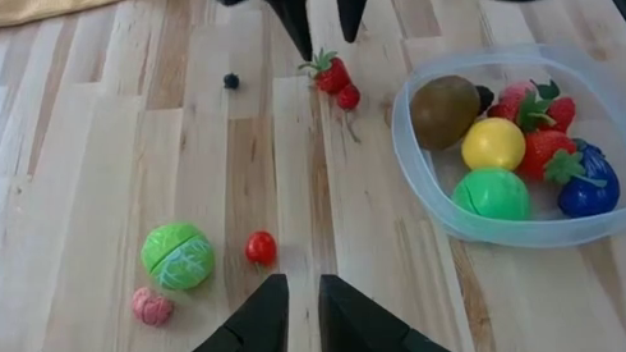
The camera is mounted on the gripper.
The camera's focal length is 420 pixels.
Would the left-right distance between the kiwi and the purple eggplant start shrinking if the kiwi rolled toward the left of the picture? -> no
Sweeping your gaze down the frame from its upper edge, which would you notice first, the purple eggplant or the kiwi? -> the kiwi
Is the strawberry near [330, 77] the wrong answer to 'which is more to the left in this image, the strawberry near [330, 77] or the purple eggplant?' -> no
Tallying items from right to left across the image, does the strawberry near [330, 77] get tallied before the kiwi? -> no
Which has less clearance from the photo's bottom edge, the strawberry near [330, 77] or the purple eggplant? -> the purple eggplant
